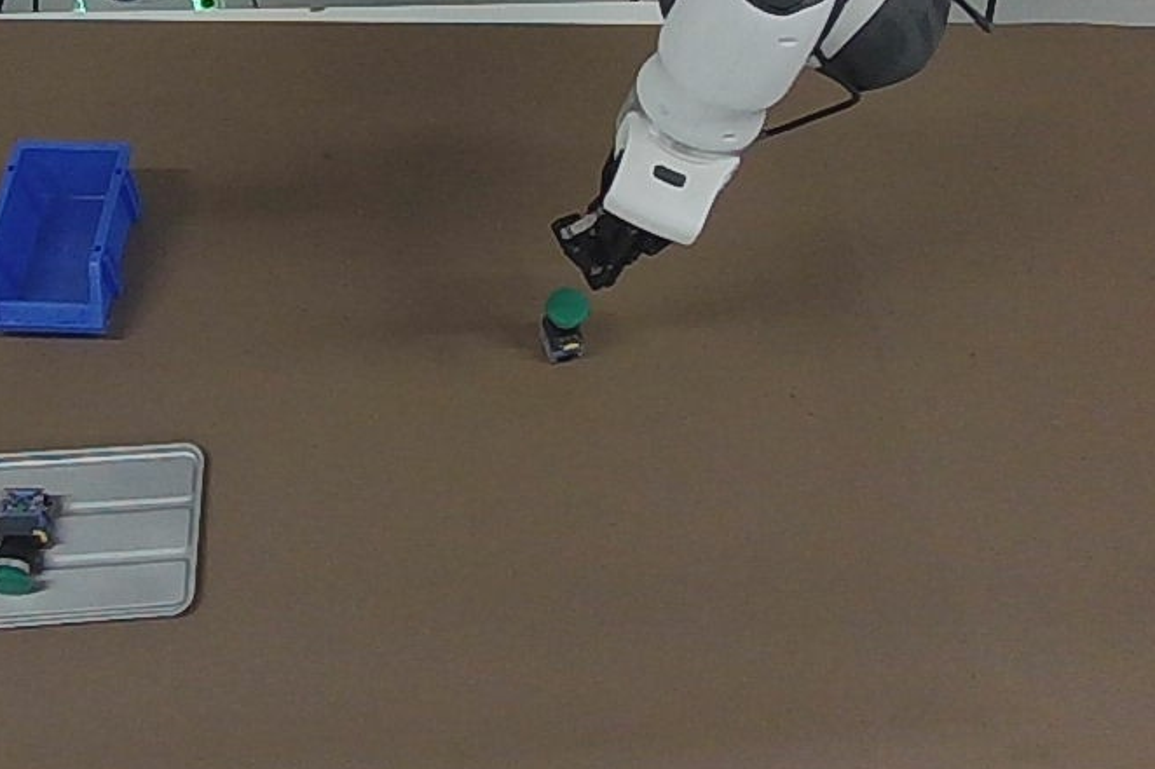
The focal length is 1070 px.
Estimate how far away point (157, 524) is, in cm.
89.0
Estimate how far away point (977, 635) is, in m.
0.848
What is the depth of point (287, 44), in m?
1.221
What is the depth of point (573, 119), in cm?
115.9
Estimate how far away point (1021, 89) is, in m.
1.200
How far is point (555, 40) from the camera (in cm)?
123.4
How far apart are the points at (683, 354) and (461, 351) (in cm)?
20.5
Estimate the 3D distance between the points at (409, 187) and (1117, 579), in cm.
71.5
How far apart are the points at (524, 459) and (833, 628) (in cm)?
28.0
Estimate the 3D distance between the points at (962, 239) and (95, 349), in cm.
84.8
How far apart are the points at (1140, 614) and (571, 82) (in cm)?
71.8
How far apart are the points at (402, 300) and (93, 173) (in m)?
0.330
